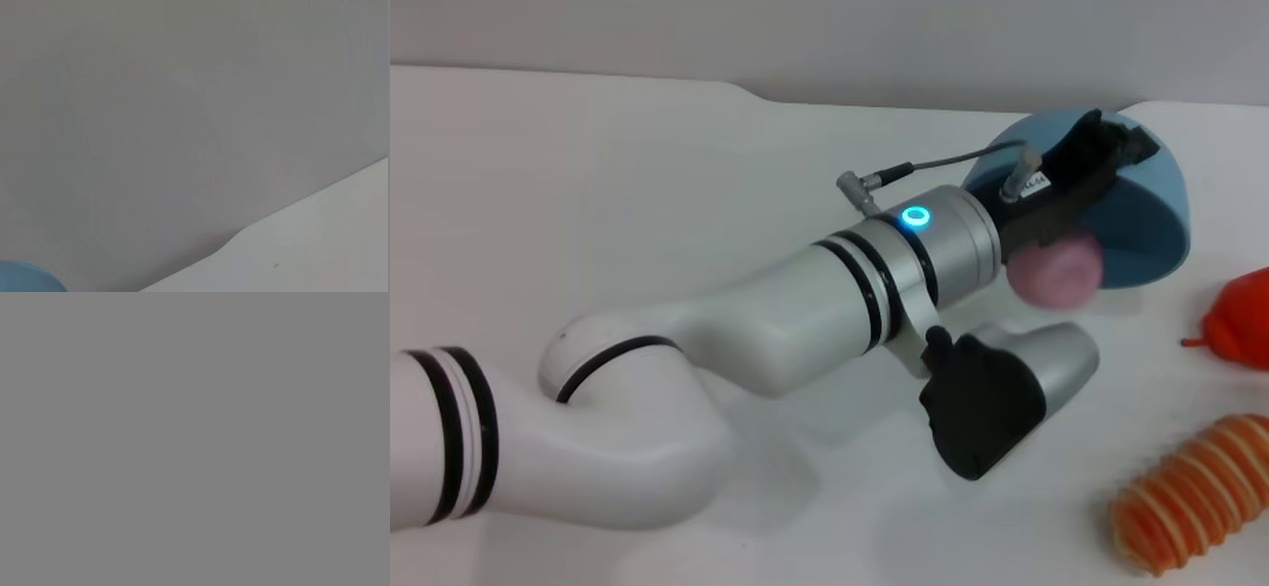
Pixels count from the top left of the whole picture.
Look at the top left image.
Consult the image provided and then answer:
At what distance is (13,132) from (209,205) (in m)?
0.272

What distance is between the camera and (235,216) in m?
0.495

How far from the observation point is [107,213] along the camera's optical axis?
1.666ft

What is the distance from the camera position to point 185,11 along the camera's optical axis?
1.360ft

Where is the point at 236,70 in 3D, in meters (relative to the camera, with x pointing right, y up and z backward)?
(0.045, 0.090, -0.431)

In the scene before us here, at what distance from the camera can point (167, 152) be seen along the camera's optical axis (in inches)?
18.54

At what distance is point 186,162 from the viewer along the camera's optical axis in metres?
0.474

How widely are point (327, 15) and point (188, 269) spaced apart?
0.356m

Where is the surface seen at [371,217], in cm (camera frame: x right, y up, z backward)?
(19.5, -8.0, -41.8)

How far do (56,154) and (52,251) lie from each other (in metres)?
0.157

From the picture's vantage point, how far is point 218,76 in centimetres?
43.5

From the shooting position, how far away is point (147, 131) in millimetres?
464

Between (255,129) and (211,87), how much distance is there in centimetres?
7.4

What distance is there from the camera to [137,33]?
42.7 centimetres

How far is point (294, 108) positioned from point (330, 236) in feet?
0.504

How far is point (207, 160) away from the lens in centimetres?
47.1

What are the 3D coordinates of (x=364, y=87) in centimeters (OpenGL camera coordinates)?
(19.3, 6.8, -42.9)

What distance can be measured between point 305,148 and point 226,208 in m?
0.128
